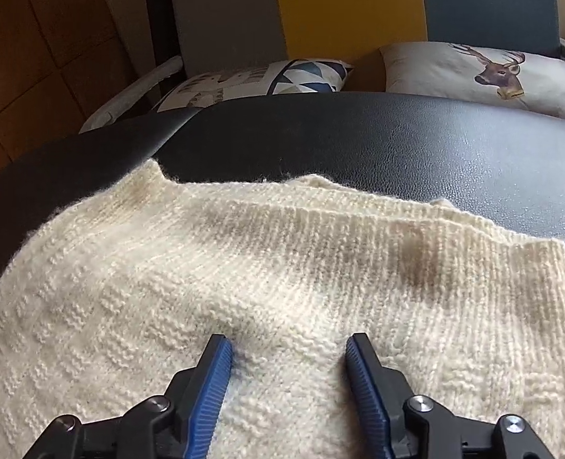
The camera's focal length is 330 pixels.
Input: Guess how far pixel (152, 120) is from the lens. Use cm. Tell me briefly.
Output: 46.3 centimeters, roughly.
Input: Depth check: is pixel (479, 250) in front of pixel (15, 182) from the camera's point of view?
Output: yes
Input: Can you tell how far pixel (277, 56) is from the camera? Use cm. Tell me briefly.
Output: It's roughly 84.0 centimeters from the lens.
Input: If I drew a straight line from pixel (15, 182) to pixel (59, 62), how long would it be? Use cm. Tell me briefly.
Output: approx 78.6 centimeters
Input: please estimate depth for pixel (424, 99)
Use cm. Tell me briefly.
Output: Pixel (424, 99) sits about 31.0 centimeters away.
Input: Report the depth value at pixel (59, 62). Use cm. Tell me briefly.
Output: Its depth is about 97.2 centimeters.
